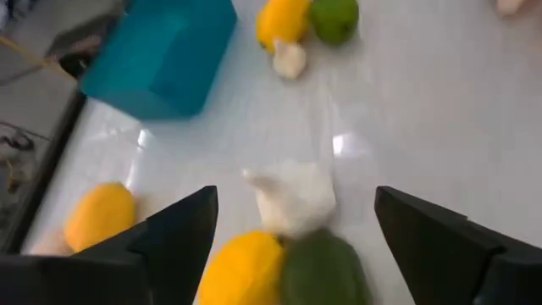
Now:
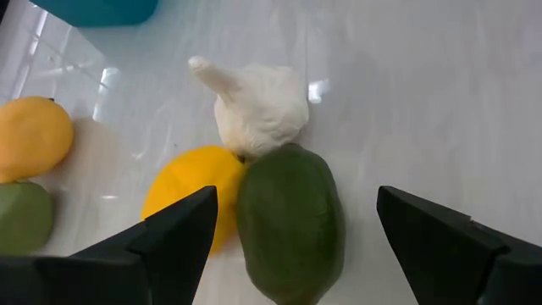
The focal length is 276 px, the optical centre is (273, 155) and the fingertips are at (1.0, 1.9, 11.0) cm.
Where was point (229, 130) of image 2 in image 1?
[269, 218]
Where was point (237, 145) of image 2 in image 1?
[277, 230]
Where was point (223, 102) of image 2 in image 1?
[265, 195]
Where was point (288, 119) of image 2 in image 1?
[319, 208]
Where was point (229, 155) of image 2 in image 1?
[270, 239]
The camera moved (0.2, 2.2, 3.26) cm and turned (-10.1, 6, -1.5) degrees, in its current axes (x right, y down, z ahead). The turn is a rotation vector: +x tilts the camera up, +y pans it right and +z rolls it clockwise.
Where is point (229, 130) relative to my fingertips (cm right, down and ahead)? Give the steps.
In image 1: (269, 218)
Lens distortion: small
Without the rotation = (269, 218) rotated by (10.1, -6, 1.5) degrees = (239, 168)
Shift in y = 168 - 130 = 38 px
Pixels from centre = 168 - 155 = 13 px
Depth = (focal length * move down - pixels from centre * move ahead) / shift = (276 * 2.2 - 13 * 3.26) / 38 = (607.2 - 42.38) / 38 = 564.82 / 38 = 14.9 cm
Right of the camera = (x - centre x) * depth / focal length = (229 - 273) * 14.9 / 276 = -2.4 cm
Down from the camera = (y - centre y) * depth / focal length = (130 - 155) * 14.9 / 276 = -1.3 cm
Offset = (right, down, depth) - fingertips = (-2.4, -1.3, 14.9) - (1.0, 1.9, 11.0) = (-3.4, -3.2, 3.9) cm
Between the fingers? no
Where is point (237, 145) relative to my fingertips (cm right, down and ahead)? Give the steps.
In image 1: (277, 230)
Lens distortion: small
Without the rotation = (277, 230) rotated by (10.1, -6, 1.5) degrees = (247, 180)
Shift in y = 180 - 145 = 35 px
Pixels from centre = 180 - 155 = 25 px
Depth = (focal length * move down - pixels from centre * move ahead) / shift = (276 * 2.2 - 25 * 3.26) / 35 = (607.2 - 81.5) / 35 = 525.7 / 35 = 15.0 cm
Right of the camera = (x - centre x) * depth / focal length = (237 - 273) * 15.0 / 276 = -2.0 cm
Down from the camera = (y - centre y) * depth / focal length = (145 - 155) * 15.0 / 276 = -0.5 cm
Offset = (right, down, depth) - fingertips = (-2.0, -0.5, 15.0) - (1.0, 1.9, 11.0) = (-3.0, -2.4, 4.0) cm
Between the fingers? no
